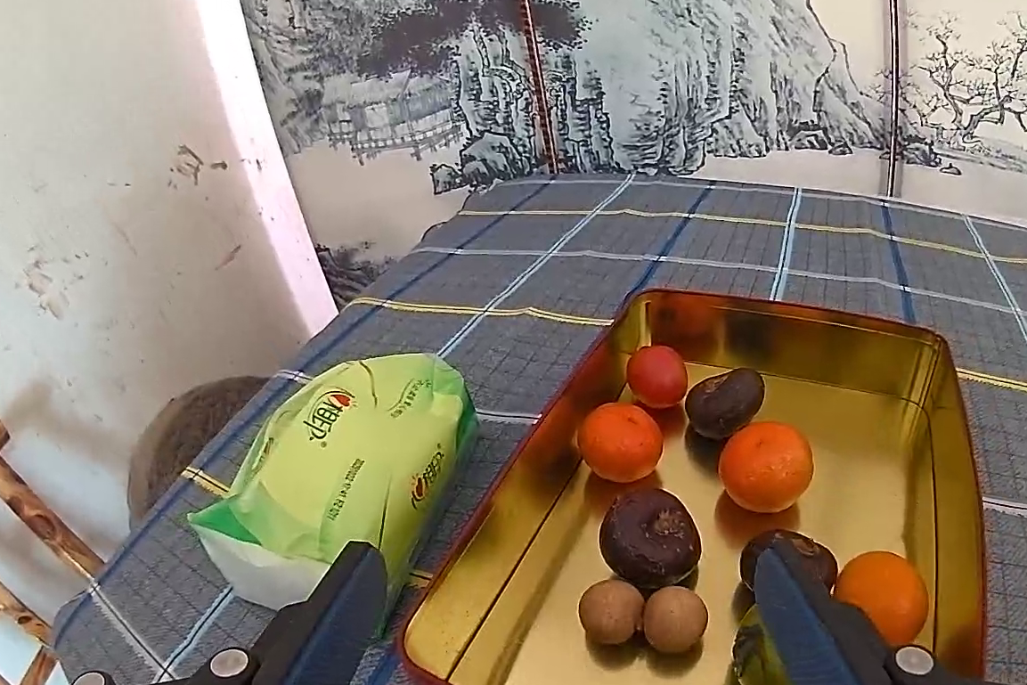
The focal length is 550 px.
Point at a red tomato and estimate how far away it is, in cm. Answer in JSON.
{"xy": [656, 374], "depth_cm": 28.3}
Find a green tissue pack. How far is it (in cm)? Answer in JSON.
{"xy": [342, 472], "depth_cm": 20.8}
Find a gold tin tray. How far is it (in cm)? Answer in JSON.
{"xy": [955, 492], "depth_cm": 18.8}
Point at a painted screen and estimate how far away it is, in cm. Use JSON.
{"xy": [664, 17], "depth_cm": 58.0}
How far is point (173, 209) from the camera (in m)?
0.703
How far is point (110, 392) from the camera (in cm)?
63.4
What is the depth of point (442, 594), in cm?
17.5
